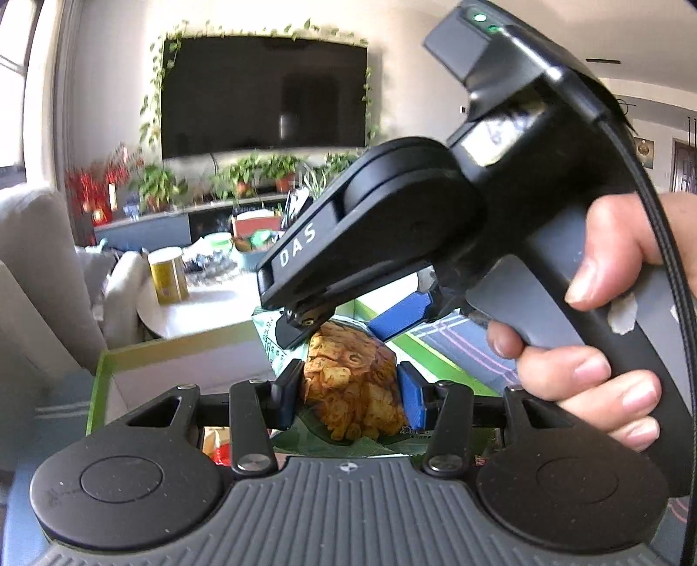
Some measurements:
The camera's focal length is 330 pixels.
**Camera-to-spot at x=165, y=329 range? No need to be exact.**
54 centimeters

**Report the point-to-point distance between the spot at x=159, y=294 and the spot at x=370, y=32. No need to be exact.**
249 centimeters

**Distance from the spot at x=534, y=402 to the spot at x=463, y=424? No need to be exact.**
3 centimeters

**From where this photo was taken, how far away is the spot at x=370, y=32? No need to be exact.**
195 centimeters

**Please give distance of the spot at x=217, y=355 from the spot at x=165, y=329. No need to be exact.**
36 centimeters

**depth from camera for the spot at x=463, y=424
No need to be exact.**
7 centimeters

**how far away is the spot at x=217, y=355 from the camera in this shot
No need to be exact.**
26 centimeters

